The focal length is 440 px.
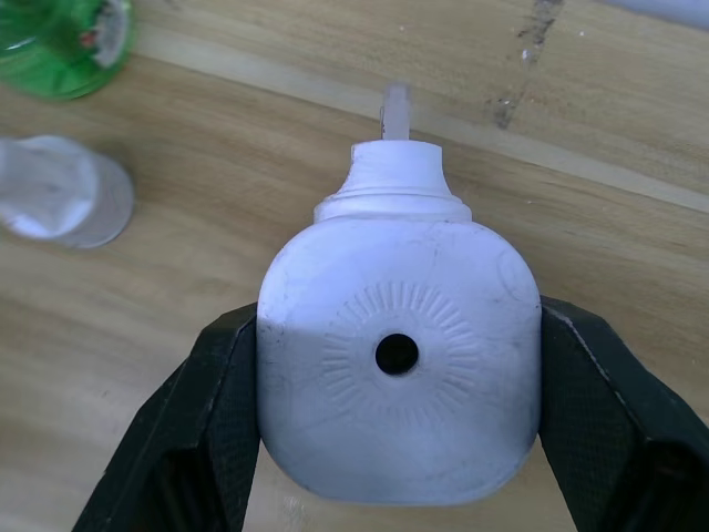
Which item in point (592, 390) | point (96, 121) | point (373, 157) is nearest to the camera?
point (592, 390)

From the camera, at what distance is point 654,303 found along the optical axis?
0.442 ft

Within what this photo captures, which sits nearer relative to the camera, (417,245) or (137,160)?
(417,245)

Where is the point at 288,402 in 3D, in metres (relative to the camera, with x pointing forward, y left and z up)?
(0.082, 0.012, -0.026)

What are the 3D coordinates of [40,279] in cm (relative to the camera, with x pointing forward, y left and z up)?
(13.3, 9.8, -0.5)

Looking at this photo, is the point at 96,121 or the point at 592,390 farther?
the point at 96,121

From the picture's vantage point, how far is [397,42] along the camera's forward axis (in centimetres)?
13.4

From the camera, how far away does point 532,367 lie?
0.275ft

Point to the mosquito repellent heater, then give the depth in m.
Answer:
(400, 366), 0.086 m

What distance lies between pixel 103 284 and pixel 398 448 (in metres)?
0.10

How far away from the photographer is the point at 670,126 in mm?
134

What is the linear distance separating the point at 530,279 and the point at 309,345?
1.76 inches

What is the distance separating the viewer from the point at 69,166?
0.392ft

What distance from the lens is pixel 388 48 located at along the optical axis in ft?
0.44

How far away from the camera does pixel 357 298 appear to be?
0.08m

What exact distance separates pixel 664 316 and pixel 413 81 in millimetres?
108

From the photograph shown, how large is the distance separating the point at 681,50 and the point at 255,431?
0.16 meters

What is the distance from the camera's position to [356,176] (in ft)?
0.31
